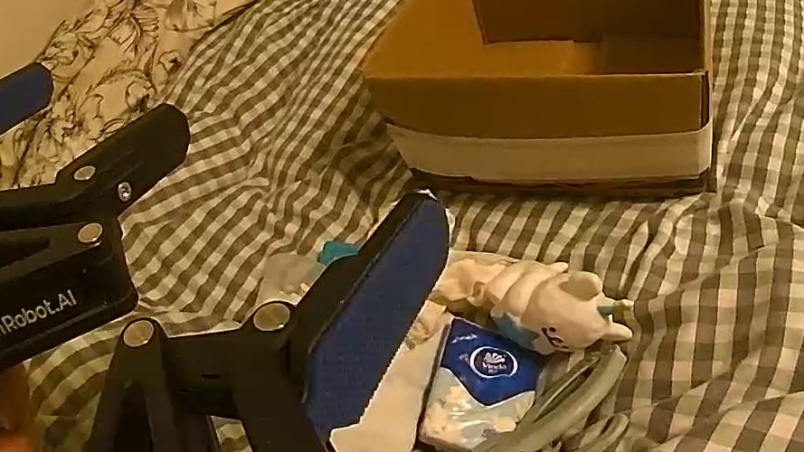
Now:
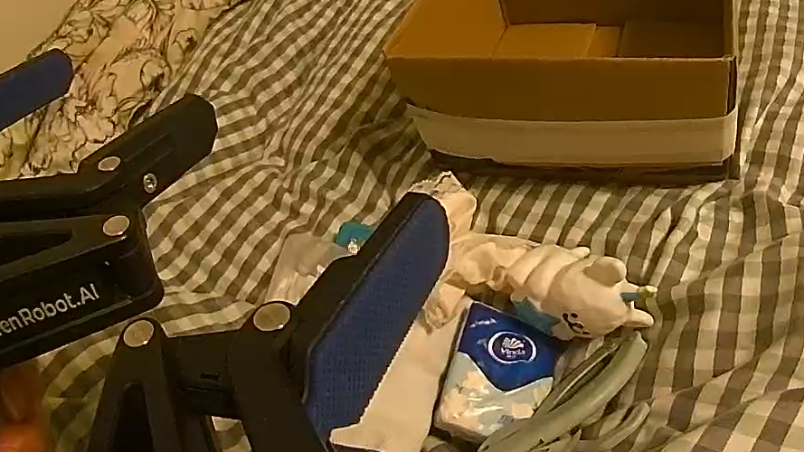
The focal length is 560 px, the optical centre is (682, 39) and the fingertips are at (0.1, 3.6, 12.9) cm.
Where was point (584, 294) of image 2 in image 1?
[562, 308]
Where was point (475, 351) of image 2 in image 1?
[457, 366]
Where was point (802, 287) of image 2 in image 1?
[778, 298]
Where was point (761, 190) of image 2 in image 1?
[738, 202]
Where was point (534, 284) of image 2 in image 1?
[512, 299]
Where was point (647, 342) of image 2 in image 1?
[626, 354]
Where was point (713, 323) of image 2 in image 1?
[690, 334]
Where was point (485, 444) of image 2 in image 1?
out of view
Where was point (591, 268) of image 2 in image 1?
[567, 282]
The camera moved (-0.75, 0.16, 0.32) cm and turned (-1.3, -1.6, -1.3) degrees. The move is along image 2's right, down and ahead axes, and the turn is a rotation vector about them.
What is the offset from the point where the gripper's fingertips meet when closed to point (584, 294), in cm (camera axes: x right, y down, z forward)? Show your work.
Match in image 1: (562, 308)
Lens distortion: too large to triangulate
Depth ≈ 25.2 cm
Right of the camera ≈ -4.8 cm
Down from the camera ≈ 12.6 cm
Offset = (right, down, depth) - fingertips = (-4.8, 12.6, 25.2) - (0.1, 3.6, 12.9) = (-4.9, 9.0, 12.3) cm
If I closed now, would that point be between the fingertips? no
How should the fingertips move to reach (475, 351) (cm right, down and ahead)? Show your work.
Match in image 1: (457, 366)
Lens distortion: too large to triangulate
Depth ≈ 23.6 cm
Right of the camera ≈ -10.4 cm
Down from the camera ≈ 15.7 cm
Offset = (right, down, depth) - fingertips = (-10.4, 15.7, 23.6) - (0.1, 3.6, 12.9) = (-10.5, 12.1, 10.7) cm
If I closed now, would that point be between the fingertips? no
